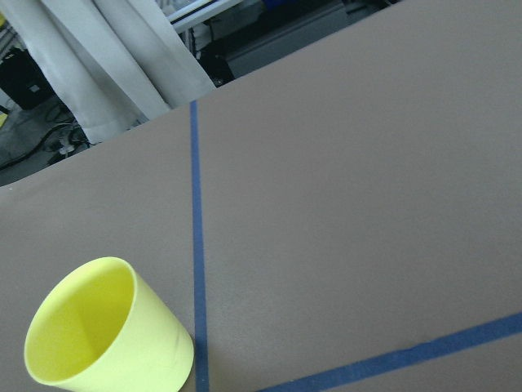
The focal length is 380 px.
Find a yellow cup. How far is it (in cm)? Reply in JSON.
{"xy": [103, 335], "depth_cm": 26.8}
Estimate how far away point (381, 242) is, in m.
0.26
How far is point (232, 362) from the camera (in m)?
0.25
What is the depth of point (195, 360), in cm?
26.6
